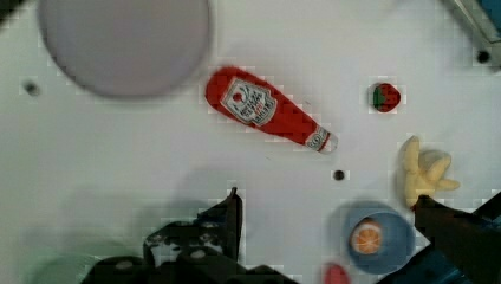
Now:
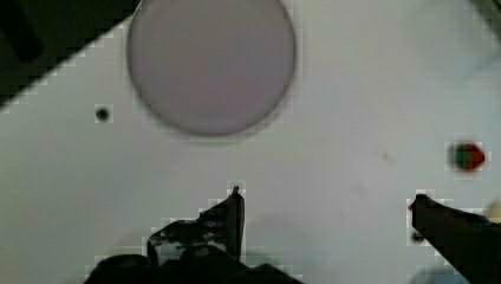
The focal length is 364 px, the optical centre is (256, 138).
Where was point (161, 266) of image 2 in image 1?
on the gripper
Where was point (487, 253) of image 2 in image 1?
on the gripper
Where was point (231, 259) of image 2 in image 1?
on the gripper
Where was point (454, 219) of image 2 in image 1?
on the gripper
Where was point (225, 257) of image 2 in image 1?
on the gripper
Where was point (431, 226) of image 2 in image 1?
on the gripper
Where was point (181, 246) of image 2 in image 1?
on the gripper
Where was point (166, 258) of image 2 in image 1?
on the gripper
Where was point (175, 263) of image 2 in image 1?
on the gripper
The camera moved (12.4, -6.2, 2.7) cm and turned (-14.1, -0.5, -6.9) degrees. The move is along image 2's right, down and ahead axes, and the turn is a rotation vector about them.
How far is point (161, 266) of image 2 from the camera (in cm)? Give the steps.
In image 1: it moves with the camera, so can't triangulate
Depth ≈ 10.1 cm
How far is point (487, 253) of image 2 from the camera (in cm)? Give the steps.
In image 1: it moves with the camera, so can't triangulate
Depth ≈ 11.9 cm
